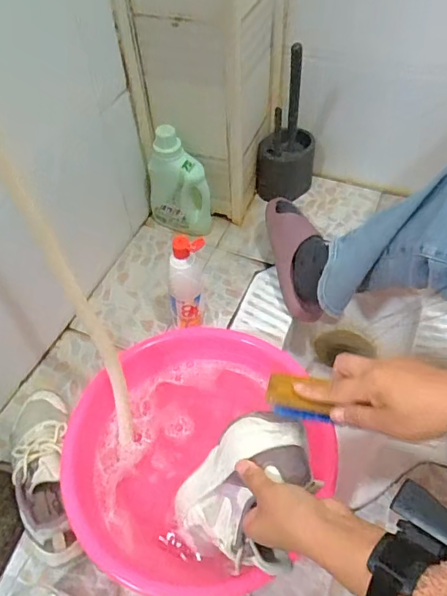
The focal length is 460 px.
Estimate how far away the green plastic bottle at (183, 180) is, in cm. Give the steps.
Edge pixels: (172, 126), (180, 232)
True size: about 21.9 cm
Size in the image = sqrt((180 - 172)^2 + (232 - 126)^2) = 106 px
Distance = focal length * true size / size in the image = 460 * 21.9 / 106 = 95.0 cm
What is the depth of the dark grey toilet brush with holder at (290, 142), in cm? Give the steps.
Edge pixels: (296, 42), (281, 197)
True size: about 32.0 cm
Size in the image = sqrt((296 - 281)^2 + (197 - 42)^2) = 156 px
Distance = focal length * true size / size in the image = 460 * 32.0 / 156 = 94.4 cm
